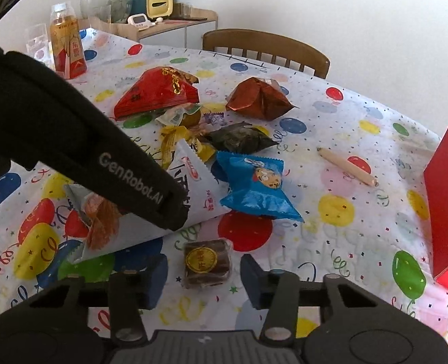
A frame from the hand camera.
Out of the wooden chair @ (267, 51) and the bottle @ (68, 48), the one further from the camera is the wooden chair.
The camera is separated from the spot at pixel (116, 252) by 178 millimetres.
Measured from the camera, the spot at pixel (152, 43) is 734 millimetres away.
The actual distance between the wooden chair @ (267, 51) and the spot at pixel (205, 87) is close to 508 millimetres.
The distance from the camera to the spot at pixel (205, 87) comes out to 419 millimetres.
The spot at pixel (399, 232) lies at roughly 216 millimetres from the camera.
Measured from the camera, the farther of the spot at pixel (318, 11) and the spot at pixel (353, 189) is the spot at pixel (318, 11).
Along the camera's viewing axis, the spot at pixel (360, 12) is 801 millimetres out.
